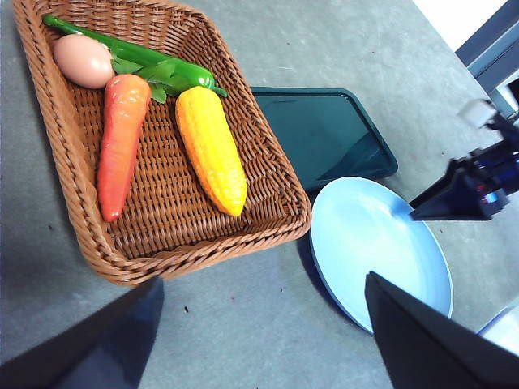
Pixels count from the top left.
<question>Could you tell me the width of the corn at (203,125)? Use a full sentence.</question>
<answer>The span of the corn at (203,125) from edge to edge is 4.6 centimeters.</answer>
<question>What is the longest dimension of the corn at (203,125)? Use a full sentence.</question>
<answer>The longest measurement of the corn at (203,125) is around 13.7 centimeters.</answer>
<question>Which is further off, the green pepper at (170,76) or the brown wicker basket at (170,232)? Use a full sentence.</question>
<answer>Ranking the green pepper at (170,76) and the brown wicker basket at (170,232) by depth, the farther comes out as the green pepper.</answer>
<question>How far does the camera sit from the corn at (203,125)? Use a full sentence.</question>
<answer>The corn at (203,125) appears at a camera distance of 35.5 centimeters.</answer>
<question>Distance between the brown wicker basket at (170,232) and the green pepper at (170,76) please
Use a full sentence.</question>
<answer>distance from the brown wicker basket at (170,232) to the green pepper at (170,76) is roughly 16.9 centimeters</answer>
